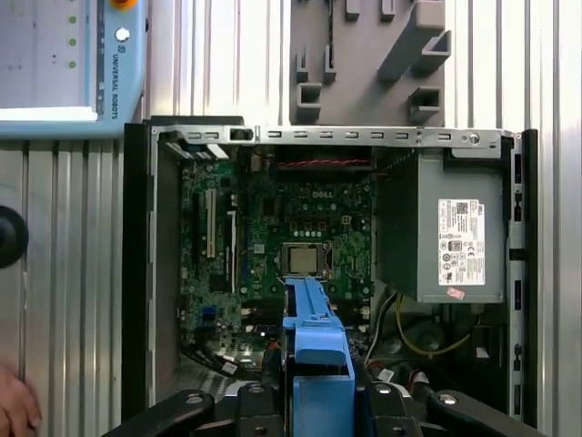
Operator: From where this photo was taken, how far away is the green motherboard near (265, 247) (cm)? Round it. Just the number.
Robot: 46
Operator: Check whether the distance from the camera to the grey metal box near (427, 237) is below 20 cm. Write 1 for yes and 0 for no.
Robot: 0
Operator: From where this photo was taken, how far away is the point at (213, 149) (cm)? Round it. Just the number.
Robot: 40
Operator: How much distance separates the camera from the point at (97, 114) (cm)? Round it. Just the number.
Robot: 44
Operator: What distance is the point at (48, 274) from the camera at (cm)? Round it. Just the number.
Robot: 47
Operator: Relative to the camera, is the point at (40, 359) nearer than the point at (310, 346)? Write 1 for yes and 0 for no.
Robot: 0
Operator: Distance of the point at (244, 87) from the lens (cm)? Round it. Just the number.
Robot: 48
